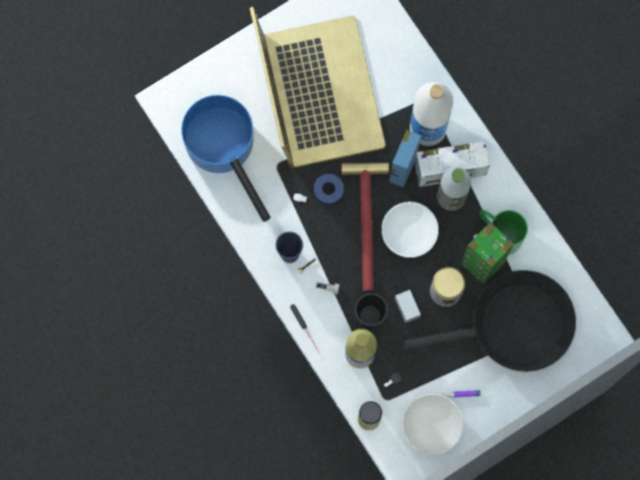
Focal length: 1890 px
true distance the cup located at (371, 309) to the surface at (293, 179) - 0.4 metres.
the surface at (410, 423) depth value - 4.4 metres.
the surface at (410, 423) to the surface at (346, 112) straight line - 0.8 metres.
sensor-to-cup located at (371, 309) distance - 4.4 metres.
